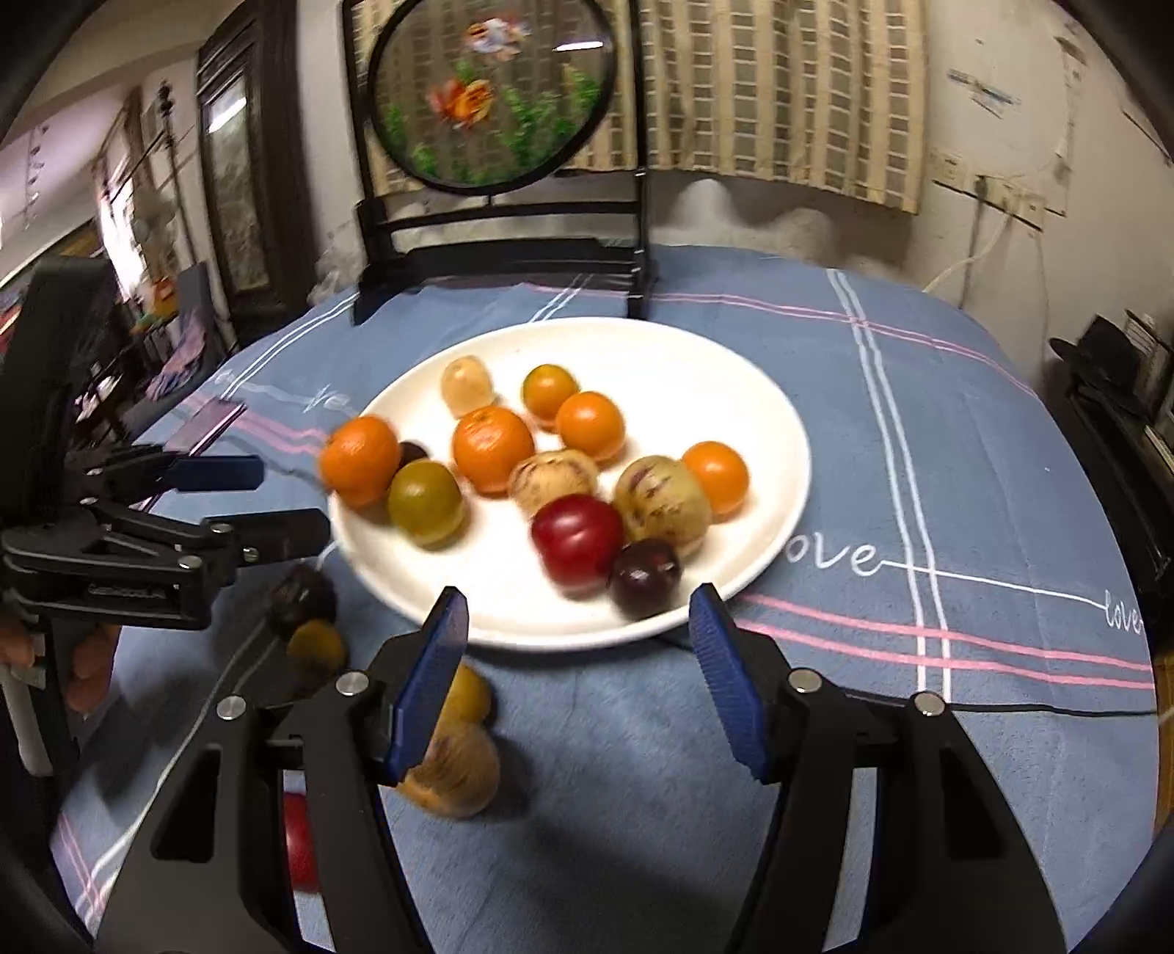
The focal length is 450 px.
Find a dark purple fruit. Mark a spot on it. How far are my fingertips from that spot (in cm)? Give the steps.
Where the fingertips would meet: at (584, 603), depth ≈ 12.9 cm
Dark purple fruit: at (646, 571), depth ≈ 15.7 cm
Forward = object depth - fingertip depth = 15.7 - 12.9 = 2.8 cm
Right of the fingertips ≈ 2.2 cm
Down from the fingertips ≈ -0.4 cm
Distance = sqrt(forward^2 + right^2 + down^2) = sqrt(2.8^2 + 2.2^2 + (-0.4)^2) = 3.6 cm
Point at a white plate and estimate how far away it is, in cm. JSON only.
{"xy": [679, 389], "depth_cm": 28.4}
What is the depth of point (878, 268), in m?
0.790
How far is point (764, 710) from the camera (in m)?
0.068
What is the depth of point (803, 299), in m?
0.396
